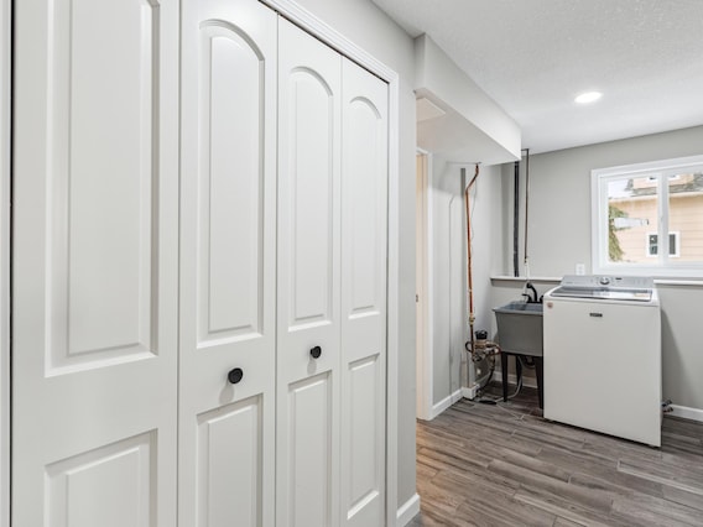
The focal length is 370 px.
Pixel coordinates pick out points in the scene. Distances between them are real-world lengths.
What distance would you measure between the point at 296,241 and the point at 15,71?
0.76m

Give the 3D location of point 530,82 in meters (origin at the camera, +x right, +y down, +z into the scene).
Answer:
(1.06, -1.08, 2.21)

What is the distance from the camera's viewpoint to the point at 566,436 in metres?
2.59

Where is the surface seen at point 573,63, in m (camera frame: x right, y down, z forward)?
(1.20, -1.08, 2.00)

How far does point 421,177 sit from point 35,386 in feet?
8.55

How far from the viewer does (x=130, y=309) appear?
2.84 feet

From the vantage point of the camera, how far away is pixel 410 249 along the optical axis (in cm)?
179

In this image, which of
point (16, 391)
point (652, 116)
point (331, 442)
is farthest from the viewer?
point (652, 116)

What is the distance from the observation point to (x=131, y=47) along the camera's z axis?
861 mm

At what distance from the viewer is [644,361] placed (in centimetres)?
242

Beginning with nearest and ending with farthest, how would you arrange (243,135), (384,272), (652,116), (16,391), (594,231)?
(16,391) → (243,135) → (384,272) → (652,116) → (594,231)

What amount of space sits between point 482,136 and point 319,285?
1.70 meters

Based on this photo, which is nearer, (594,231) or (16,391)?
(16,391)

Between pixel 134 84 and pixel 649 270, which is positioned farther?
pixel 649 270

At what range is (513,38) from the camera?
178 centimetres

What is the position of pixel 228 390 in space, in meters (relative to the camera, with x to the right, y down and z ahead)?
(-0.34, 0.35, 1.05)

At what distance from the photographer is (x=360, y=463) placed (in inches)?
59.0

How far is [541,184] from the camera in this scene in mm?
3701

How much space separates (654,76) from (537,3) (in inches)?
44.3

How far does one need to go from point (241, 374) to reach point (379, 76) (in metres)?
1.28

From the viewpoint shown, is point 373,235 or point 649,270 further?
point 649,270

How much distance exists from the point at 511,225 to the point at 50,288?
3.92 metres

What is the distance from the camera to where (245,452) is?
3.61 ft
